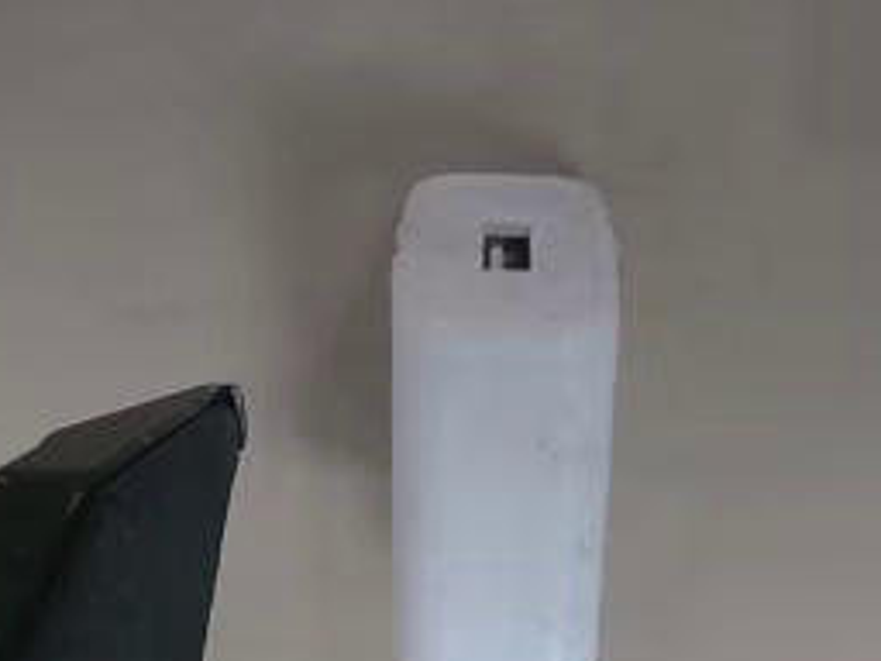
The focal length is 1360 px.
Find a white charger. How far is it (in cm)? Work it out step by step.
Pixel: (500, 435)
Edge pixels: (394, 438), (610, 438)
Apparent size = 610 - 394 = 216 px
True size ≈ 2.1 cm
Depth = focal length · true size / apparent size = 1360 · 2.1 / 216 = 13.2 cm
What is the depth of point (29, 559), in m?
0.071
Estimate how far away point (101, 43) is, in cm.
13.9
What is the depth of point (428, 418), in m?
0.130
